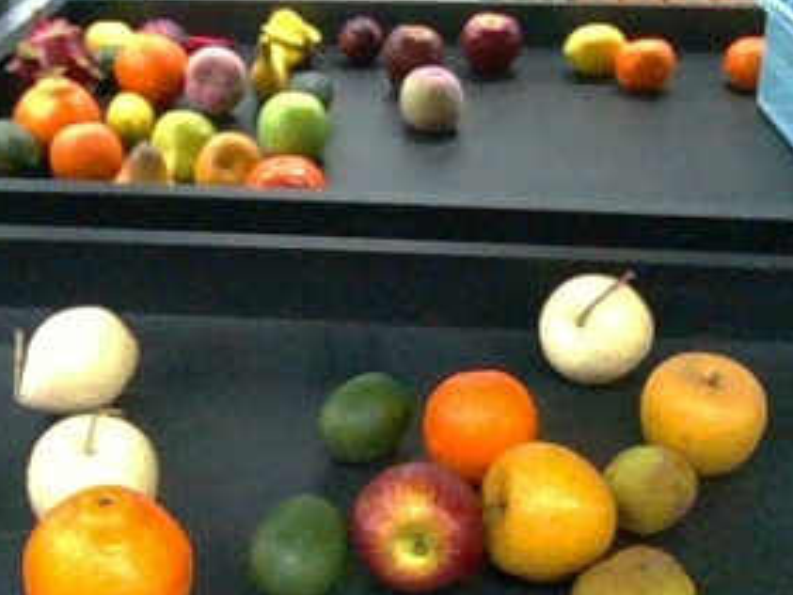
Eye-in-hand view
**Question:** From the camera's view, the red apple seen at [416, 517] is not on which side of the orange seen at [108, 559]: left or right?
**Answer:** Left

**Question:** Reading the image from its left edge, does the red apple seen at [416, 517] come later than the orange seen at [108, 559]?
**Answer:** Yes

